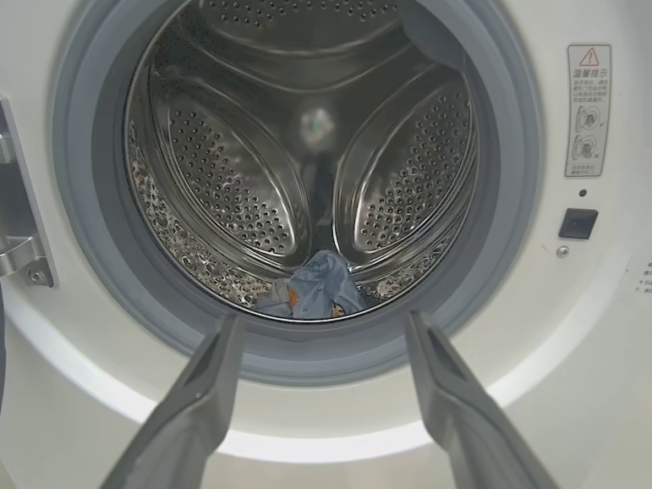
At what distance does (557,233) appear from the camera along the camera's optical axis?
0.27m

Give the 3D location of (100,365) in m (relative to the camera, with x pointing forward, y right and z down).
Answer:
(0.332, -0.189, 0.102)

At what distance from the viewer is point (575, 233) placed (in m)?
0.27

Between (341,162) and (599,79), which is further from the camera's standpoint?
(341,162)

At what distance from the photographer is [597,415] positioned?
320 millimetres

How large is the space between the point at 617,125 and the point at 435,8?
121 millimetres

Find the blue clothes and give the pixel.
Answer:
[315, 289]

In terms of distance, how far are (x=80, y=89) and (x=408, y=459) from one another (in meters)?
0.38

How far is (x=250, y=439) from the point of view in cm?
34.8

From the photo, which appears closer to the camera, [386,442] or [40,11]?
[40,11]

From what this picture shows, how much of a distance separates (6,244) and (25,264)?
0.71 inches

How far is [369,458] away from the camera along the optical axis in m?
0.35

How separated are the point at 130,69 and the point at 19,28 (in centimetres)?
6.4

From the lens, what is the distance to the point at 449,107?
0.57 m

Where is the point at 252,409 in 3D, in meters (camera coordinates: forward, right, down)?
(0.348, -0.064, 0.144)

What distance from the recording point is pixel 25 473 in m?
0.38

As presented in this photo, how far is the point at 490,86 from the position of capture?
0.809 feet

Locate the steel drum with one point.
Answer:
(298, 123)

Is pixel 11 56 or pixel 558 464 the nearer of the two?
pixel 11 56
